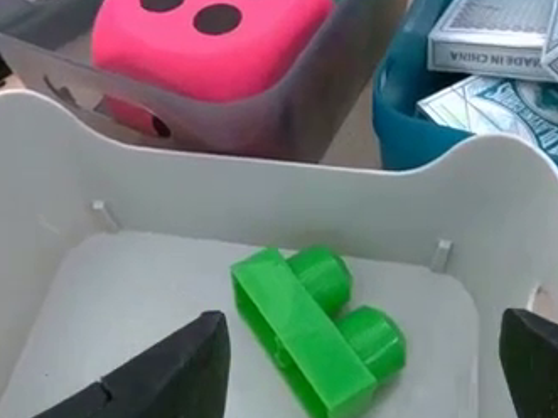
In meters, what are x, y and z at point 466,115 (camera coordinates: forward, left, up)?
(0.247, -0.086, 0.043)

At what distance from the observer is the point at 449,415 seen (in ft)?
0.634

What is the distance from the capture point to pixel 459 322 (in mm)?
213

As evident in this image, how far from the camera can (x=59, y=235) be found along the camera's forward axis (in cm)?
23.7

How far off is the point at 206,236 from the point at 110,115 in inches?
2.56

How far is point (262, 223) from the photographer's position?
0.227 meters

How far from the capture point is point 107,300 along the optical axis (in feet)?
0.766

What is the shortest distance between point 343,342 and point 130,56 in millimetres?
126

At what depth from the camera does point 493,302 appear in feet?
0.646

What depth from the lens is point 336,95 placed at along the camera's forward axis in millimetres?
246

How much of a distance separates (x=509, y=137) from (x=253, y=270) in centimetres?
9.7

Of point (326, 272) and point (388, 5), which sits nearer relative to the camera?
point (326, 272)

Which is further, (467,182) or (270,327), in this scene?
(270,327)

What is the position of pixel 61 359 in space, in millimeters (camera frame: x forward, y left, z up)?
(220, 87, -60)

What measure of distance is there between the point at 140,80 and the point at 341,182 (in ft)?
0.267

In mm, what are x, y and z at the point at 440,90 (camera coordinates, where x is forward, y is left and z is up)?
(256, -77, 56)

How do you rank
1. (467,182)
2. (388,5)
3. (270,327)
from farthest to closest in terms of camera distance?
(388,5), (270,327), (467,182)

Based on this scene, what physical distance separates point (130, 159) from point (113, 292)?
0.061 metres

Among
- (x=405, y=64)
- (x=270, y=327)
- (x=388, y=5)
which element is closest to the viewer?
(x=270, y=327)

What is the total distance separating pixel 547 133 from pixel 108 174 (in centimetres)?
18.8

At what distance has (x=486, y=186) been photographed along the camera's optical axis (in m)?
0.178

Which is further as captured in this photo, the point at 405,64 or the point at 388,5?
the point at 388,5

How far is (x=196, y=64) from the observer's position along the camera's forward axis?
193 mm
